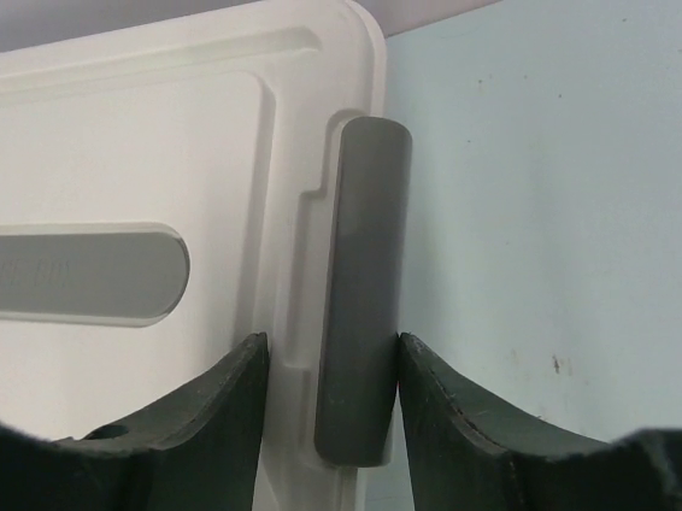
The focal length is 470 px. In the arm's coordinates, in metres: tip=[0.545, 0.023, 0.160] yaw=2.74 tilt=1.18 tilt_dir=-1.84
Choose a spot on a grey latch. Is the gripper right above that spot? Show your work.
Grey latch: pixel (358, 376)
Going straight down, the gripper lands at: (331, 346)
Gap right in the picture ≈ 0.011 m
Gap up in the picture ≈ -0.011 m
Picture right, in the arm's axes = (cos(yaw), sin(yaw)) = (cos(2.74), sin(2.74)) = (-0.920, 0.391)
Picture up, in the arm's axes = (-sin(yaw), cos(yaw)) = (-0.391, -0.920)
Move = gap right * picture right + gap up * picture up = 0.011 * (-0.920, 0.391) + (-0.011) * (-0.391, -0.920) = (-0.006, 0.014) m
Target = tip + move = (0.545, 0.023) + (-0.006, 0.014) = (0.539, 0.037) m
Length of the move = sqrt((-0.006)^2 + 0.014^2) = 0.015 m
Lined up (within 0.02 m)? 0.015 < 0.02, so yes
